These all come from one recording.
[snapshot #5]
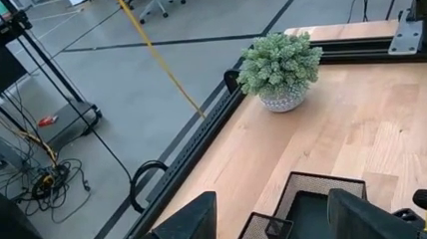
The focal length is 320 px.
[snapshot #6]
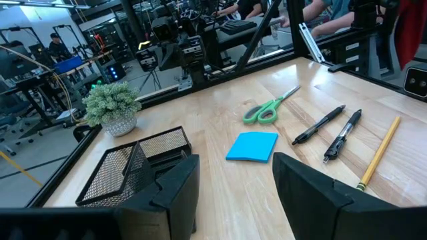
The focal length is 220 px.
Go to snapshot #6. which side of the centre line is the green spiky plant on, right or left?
left

